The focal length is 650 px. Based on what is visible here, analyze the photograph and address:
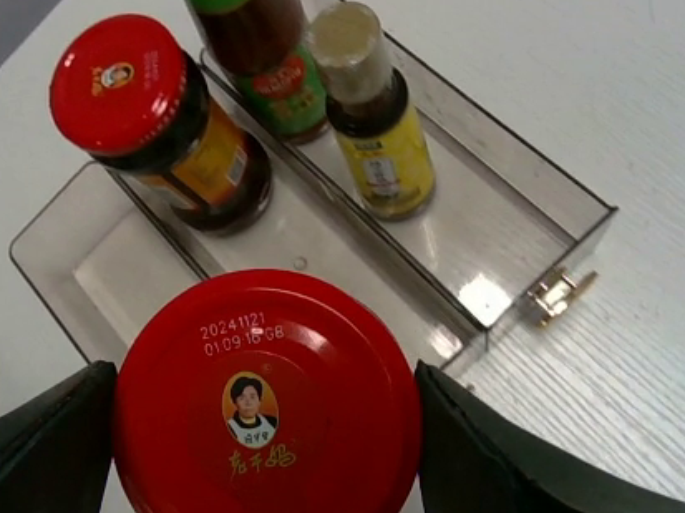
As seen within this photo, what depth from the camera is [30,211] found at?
44.2 centimetres

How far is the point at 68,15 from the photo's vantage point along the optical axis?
480 millimetres

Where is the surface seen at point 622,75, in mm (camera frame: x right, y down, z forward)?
(154, -99, 378)

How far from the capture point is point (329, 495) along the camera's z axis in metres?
0.122

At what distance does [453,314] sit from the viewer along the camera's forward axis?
358 millimetres

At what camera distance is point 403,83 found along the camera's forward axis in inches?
11.29

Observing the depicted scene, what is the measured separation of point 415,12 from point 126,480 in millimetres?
362

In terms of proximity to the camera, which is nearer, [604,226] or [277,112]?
[604,226]

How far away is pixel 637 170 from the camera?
0.362 meters

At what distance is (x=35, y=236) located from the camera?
0.430 m

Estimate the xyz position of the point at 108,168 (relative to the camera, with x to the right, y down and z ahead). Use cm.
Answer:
(-11.0, -4.1, 30.1)

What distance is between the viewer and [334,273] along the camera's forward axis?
0.382 m

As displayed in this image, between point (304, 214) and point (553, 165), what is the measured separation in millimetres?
148

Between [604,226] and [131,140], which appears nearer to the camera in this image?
[131,140]

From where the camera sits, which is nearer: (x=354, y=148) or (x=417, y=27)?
(x=354, y=148)

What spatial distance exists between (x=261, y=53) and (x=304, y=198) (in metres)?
0.104

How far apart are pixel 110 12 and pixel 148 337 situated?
412 millimetres
